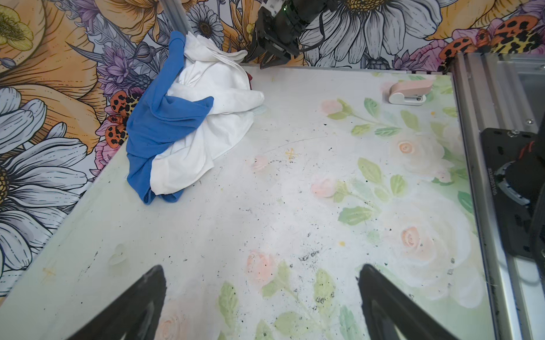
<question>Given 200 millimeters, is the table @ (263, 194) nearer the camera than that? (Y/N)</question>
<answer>N</answer>
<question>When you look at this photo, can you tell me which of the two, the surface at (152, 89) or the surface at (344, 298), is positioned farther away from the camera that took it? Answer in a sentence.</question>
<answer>My answer is the surface at (152, 89).</answer>
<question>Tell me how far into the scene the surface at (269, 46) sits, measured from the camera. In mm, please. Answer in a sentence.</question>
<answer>It's about 402 millimeters away.</answer>
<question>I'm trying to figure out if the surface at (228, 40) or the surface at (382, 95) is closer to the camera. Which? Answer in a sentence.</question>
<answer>Pretty sure it's the surface at (382, 95).</answer>
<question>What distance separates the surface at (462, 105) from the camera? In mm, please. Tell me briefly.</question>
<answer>Maybe 388 millimeters.</answer>
